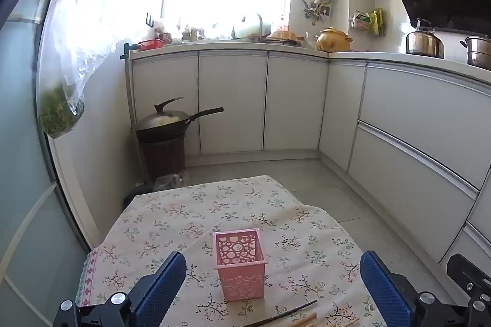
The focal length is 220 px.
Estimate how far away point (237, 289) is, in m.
0.316
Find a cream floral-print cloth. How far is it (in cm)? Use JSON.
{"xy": [313, 258], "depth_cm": 43.2}
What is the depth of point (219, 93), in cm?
112.6
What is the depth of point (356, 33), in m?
1.270
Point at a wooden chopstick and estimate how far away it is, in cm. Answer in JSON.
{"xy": [309, 316], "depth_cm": 30.9}
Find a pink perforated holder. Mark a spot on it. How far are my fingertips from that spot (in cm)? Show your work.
Where the fingertips would meet: pixel (274, 250), depth ≈ 13.1 cm
Pink perforated holder: pixel (238, 250), depth ≈ 35.2 cm
Forward = object depth - fingertip depth = 35.2 - 13.1 = 22.1 cm
Right of the fingertips ≈ -6.1 cm
Down from the fingertips ≈ 6.0 cm
Distance = sqrt(forward^2 + right^2 + down^2) = sqrt(22.1^2 + (-6.1)^2 + 6.0^2) = 23.7 cm
